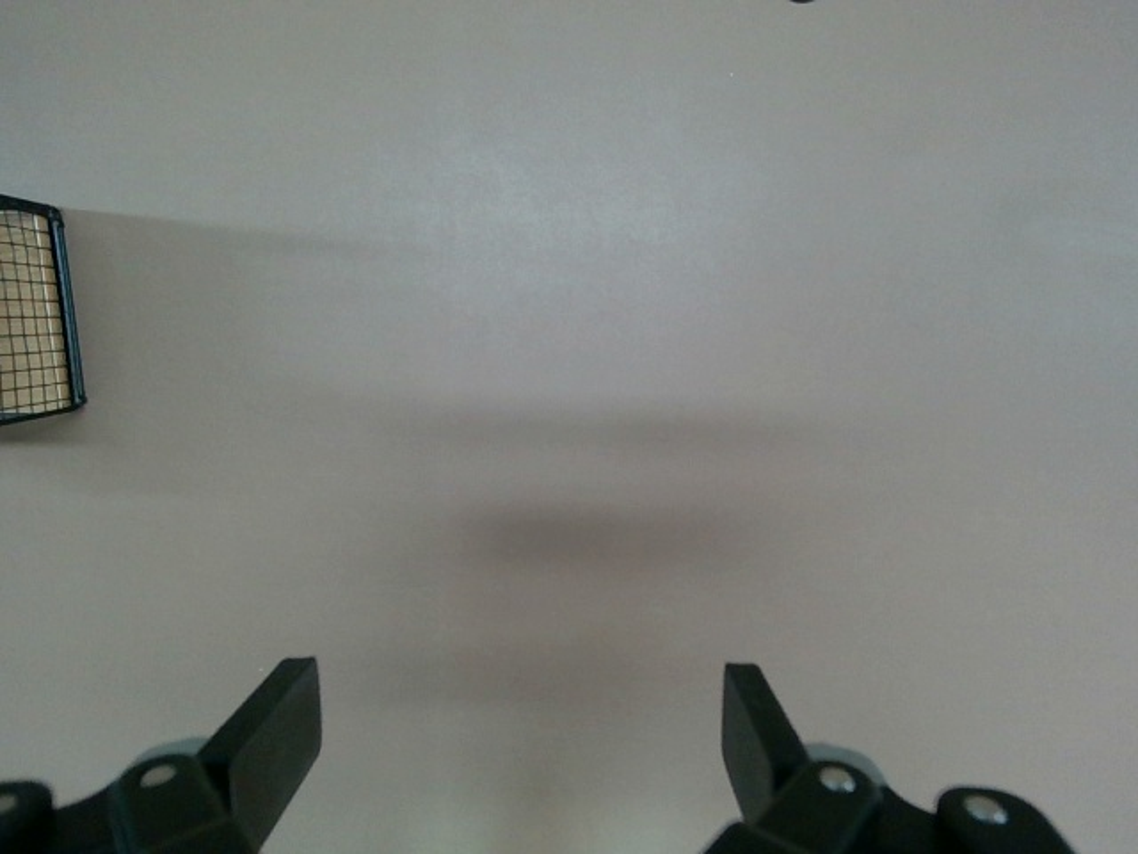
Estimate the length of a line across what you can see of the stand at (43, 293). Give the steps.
True size: about 16.2 cm
Opposite edges: (43, 205), (43, 417)
Size in the image = 417 - 205 = 212 px
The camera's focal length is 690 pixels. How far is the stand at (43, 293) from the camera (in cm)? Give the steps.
Depth = focal length * true size / size in the image = 690 * 16.2 / 212 = 52.7 cm
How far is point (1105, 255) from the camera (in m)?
0.536
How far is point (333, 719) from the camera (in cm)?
60.7
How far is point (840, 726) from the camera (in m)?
0.608
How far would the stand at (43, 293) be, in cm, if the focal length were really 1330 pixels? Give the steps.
Depth = focal length * true size / size in the image = 1330 * 16.2 / 212 = 101.6 cm
